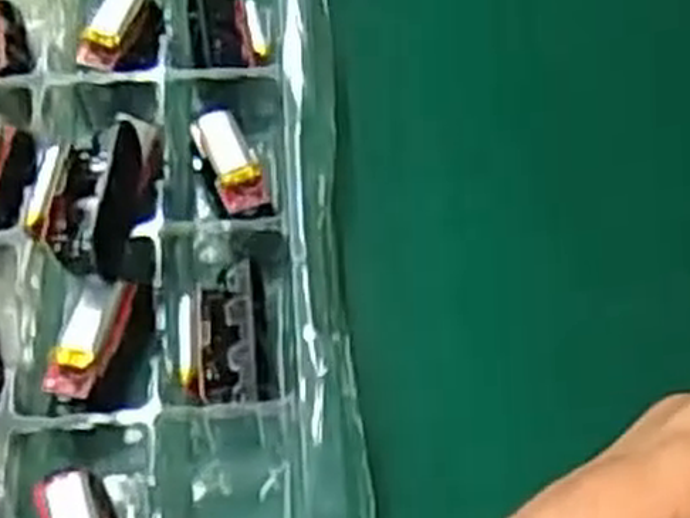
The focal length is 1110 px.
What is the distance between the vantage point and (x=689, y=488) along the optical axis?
22.2 cm

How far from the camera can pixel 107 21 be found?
43.9cm

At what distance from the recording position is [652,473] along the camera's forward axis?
22.4cm

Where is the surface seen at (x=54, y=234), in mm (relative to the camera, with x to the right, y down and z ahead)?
(-90, -7, 360)

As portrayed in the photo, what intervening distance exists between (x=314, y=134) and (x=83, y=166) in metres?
0.086

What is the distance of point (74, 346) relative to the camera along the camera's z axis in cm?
35.3

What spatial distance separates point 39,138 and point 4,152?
13 mm

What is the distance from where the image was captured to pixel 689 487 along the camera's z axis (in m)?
0.222

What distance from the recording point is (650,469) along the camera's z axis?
8.84 inches

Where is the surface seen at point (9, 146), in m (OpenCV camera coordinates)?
(-0.118, -0.039, 0.410)

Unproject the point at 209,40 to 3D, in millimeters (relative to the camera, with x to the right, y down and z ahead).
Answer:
(-50, -81, 433)

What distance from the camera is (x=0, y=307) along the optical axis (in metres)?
0.397

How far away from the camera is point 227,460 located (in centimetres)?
35.8

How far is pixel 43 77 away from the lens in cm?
41.8

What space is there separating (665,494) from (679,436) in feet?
0.042
